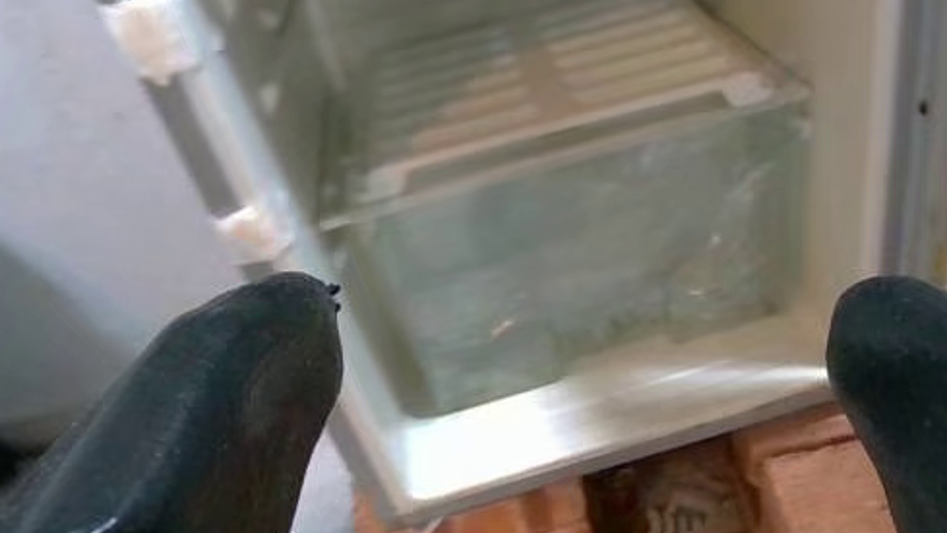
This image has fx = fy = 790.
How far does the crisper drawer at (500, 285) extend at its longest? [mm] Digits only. 367
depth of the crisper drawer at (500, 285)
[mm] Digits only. 653
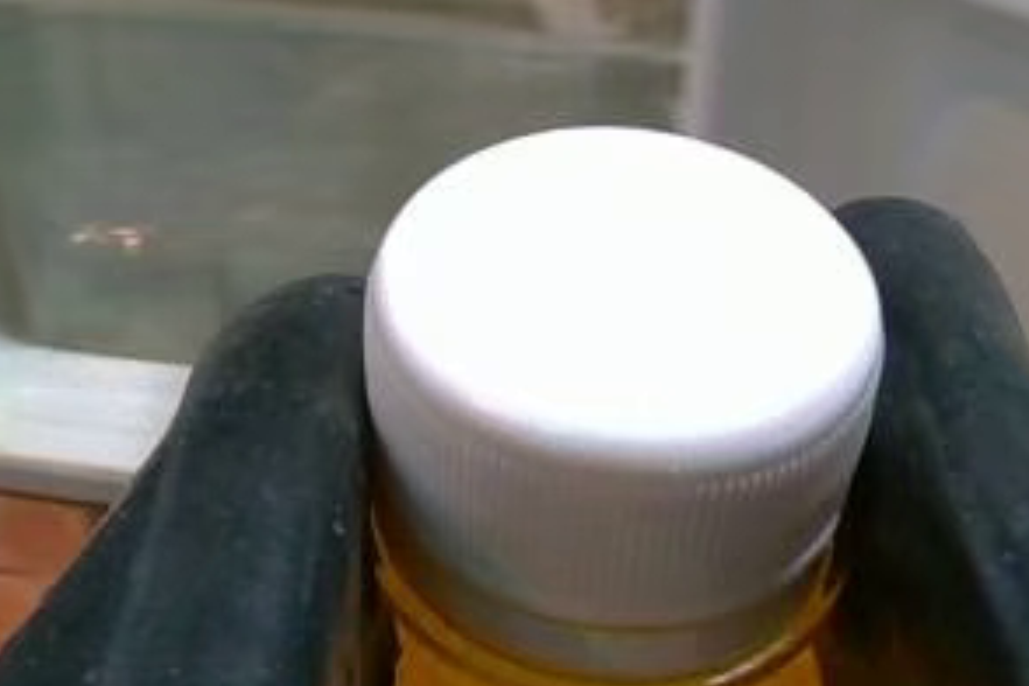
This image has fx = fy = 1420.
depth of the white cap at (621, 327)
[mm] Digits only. 73
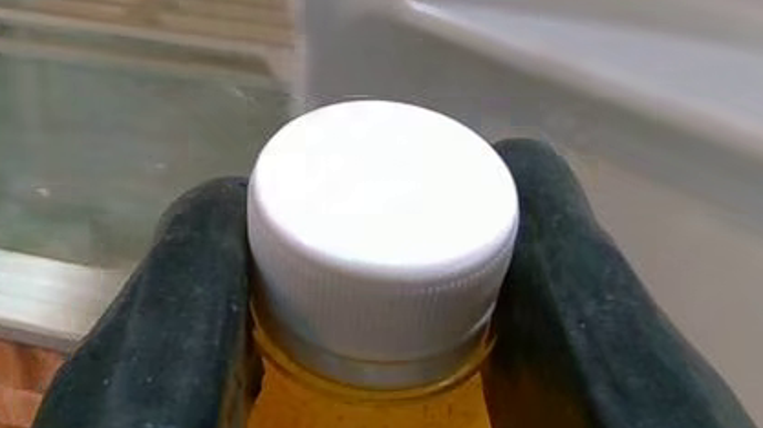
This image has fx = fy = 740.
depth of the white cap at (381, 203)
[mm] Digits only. 73
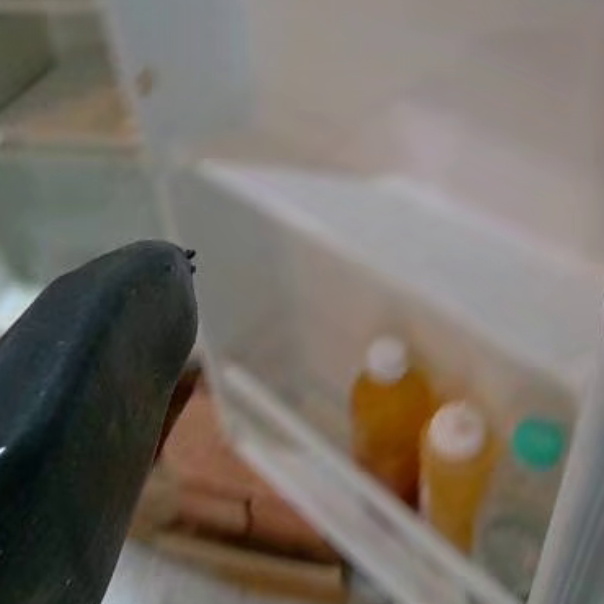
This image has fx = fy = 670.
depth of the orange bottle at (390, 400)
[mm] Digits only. 499
